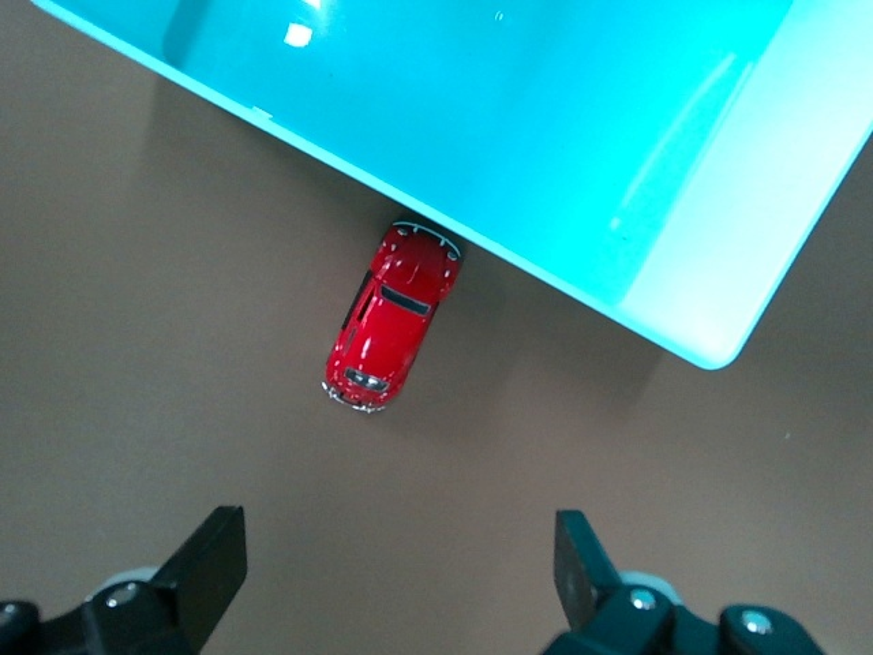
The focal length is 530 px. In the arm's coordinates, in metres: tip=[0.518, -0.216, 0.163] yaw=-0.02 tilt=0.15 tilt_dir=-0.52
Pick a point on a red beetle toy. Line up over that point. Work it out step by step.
Red beetle toy: at (411, 276)
Where the gripper would land: (386, 388)
Error right in the image ≈ 0.017 m
Error up in the image ≈ 0.063 m
Image right, in the arm's axes = (cos(yaw), sin(yaw)) = (cos(-0.02), sin(-0.02)) = (1.000, -0.020)
Image up, in the arm's axes = (-sin(yaw), cos(yaw)) = (0.020, 1.000)
Move = error right · image right + error up · image up = 0.017 · (1.000, -0.020) + 0.063 · (0.020, 1.000) = (0.018, 0.063) m
Goal = tip + move = (0.518, -0.216) + (0.018, 0.063) = (0.536, -0.153) m
Distance to move = √(0.018² + 0.063²) = 0.066 m
Already lined up (within 0.02 m)? 0.066 ≥ 0.02, so no
